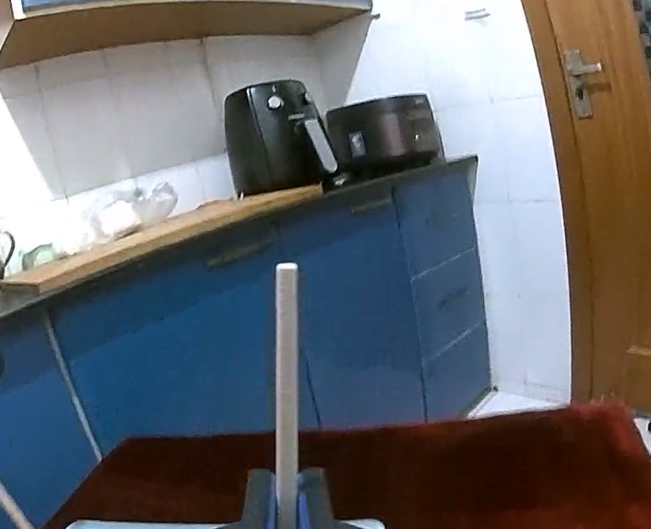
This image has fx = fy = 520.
- distance from camera to point (513, 237)? Roughly is fine.
- 1.49 metres.
- Work out how far the blue kitchen counter located at (245, 323) is from the camera's viewpoint. Roughly is fine.
- 0.95 metres.
- Which sits closer to the camera, the red cloth located at (532, 510) or point (106, 355), in this frame?
- The red cloth located at (532, 510).
- Which one is deeper in the image, point (489, 515) or point (261, 403)?
- Point (261, 403).
- hey which is further back, point (135, 280) or point (244, 317)
- Point (244, 317).
- Please report the distance between the lens and point (468, 79). Roughly is fine.
- 1.43 metres.
